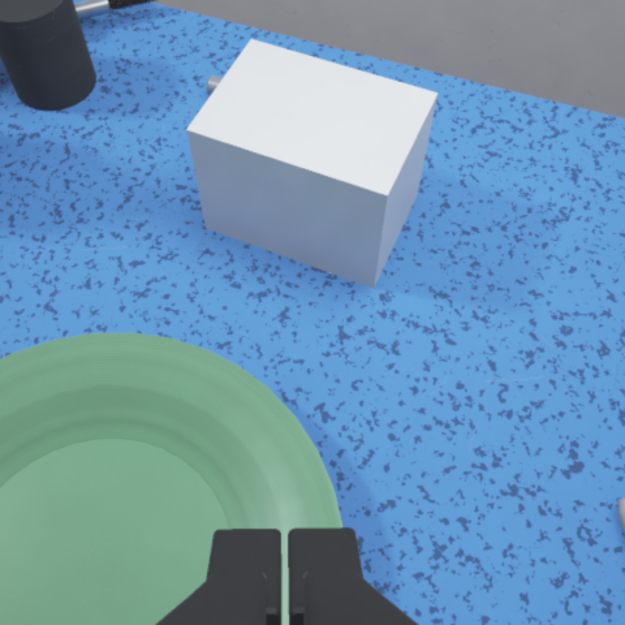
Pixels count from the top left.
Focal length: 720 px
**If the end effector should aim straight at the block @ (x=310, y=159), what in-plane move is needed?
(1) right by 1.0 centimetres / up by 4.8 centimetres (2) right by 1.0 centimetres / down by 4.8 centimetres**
(1) right by 1.0 centimetres / up by 4.8 centimetres

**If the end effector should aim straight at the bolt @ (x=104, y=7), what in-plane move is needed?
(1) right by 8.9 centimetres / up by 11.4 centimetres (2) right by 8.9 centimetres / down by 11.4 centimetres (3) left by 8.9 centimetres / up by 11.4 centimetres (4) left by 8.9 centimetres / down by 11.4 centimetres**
(3) left by 8.9 centimetres / up by 11.4 centimetres

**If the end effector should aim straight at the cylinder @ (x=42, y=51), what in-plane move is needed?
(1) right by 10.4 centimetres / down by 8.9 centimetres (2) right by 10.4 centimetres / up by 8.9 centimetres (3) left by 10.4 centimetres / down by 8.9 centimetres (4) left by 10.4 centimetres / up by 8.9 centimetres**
(4) left by 10.4 centimetres / up by 8.9 centimetres

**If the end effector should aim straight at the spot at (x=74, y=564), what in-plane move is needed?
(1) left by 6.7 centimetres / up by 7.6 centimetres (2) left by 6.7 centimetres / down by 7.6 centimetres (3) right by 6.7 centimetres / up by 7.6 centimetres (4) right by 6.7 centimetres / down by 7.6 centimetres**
(2) left by 6.7 centimetres / down by 7.6 centimetres

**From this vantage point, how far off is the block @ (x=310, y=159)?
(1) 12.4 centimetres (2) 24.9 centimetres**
(2) 24.9 centimetres

